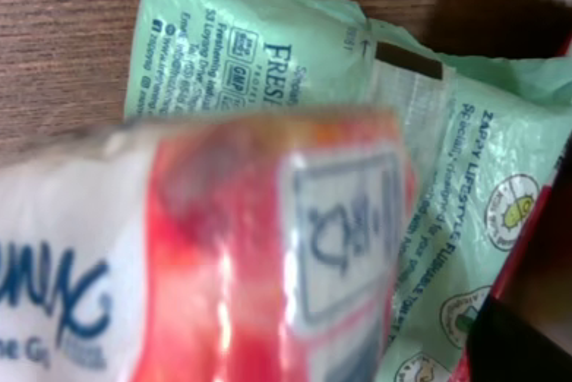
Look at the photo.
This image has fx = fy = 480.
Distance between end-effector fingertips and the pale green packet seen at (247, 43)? 5.7cm in a straight line.
